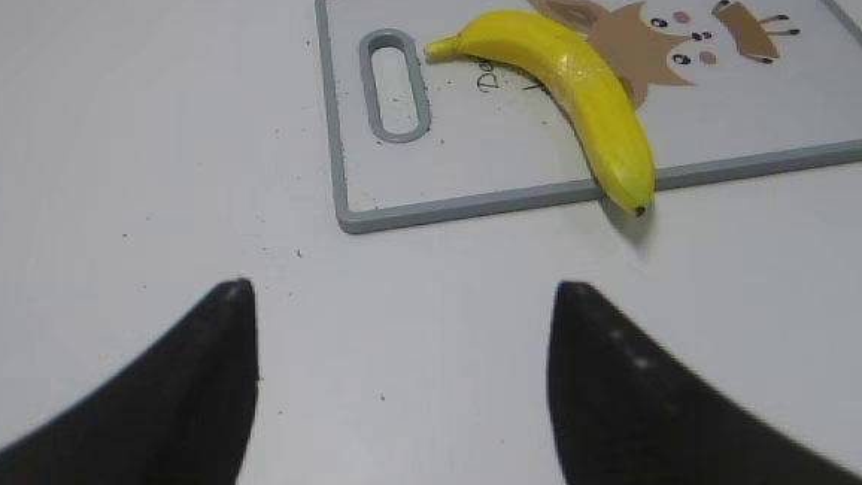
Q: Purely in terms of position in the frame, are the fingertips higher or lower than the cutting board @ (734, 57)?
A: The fingertips are lower in the frame.
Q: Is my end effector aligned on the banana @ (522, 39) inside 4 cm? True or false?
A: False
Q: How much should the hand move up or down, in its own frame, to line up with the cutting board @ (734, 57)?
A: It's 4.8 cm down.
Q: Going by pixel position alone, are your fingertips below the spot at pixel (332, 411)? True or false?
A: False.
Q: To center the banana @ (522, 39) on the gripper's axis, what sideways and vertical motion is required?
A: Shift 8.3 cm right and 3.3 cm down.
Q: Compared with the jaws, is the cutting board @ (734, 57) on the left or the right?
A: Right, no doubt.
